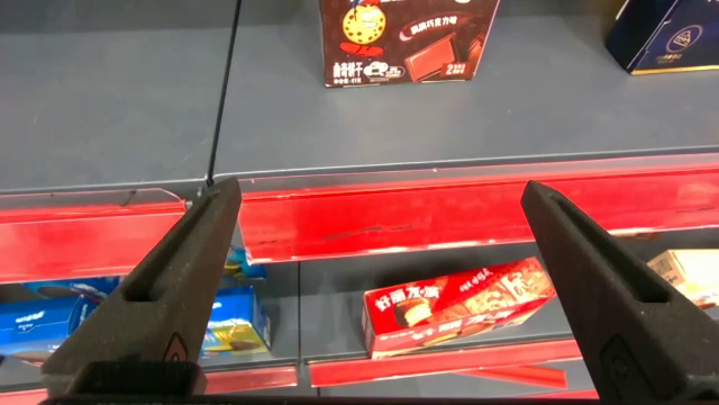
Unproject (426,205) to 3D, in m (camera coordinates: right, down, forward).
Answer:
(0.034, 0.002, 0.181)

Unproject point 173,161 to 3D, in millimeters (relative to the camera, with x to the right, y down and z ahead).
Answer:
(-92, -20, 182)

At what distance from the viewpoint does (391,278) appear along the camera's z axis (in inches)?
22.24

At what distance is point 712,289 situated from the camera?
445 mm

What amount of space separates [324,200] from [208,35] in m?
0.151

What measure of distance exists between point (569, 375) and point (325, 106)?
1.840ft

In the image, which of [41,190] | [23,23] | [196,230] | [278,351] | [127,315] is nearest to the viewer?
[127,315]

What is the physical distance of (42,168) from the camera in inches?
7.03

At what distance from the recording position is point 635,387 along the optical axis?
0.073 meters

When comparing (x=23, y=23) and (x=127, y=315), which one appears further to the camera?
(x=23, y=23)

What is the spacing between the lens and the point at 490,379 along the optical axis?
0.534 metres

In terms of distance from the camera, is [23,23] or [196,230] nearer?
[196,230]

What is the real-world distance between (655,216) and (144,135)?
0.278 metres

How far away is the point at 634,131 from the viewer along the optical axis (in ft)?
0.645

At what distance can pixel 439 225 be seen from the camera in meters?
0.188

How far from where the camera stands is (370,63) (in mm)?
202

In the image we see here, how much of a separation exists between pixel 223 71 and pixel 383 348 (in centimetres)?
37.4

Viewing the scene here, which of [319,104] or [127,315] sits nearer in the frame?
[127,315]

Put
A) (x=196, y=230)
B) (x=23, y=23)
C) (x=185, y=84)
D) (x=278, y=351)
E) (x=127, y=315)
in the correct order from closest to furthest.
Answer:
(x=127, y=315)
(x=196, y=230)
(x=185, y=84)
(x=23, y=23)
(x=278, y=351)

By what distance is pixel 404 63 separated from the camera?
0.204 m

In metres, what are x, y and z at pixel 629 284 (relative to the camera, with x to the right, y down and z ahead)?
(0.062, 0.019, 0.082)

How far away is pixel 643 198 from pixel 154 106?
0.882 ft

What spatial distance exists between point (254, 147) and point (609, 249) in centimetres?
15.6
